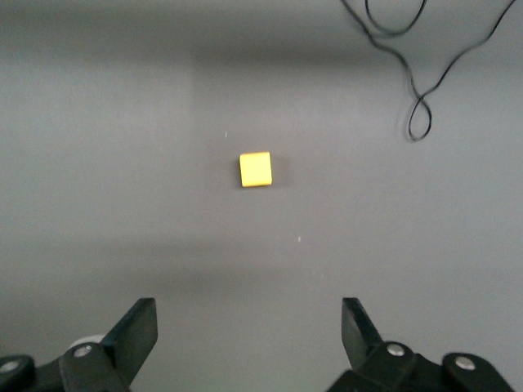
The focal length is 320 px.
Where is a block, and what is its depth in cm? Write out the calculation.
Pixel: (255, 171)
Edges: (254, 152), (257, 186)
Apparent size = sqrt((257 - 254)^2 + (186 - 152)^2) = 34 px
Real size ≈ 6.0 cm
Distance from the camera = focal length * real size / apparent size = 320 * 6.0 / 34 = 56.5 cm
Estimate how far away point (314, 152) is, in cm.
57.3
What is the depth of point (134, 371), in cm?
12.6
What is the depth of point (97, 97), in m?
0.563
